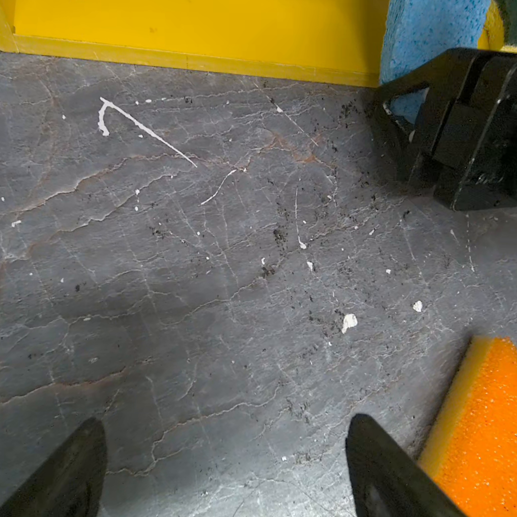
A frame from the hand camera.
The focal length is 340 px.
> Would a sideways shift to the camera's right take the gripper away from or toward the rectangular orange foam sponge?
toward
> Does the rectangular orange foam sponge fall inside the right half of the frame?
yes
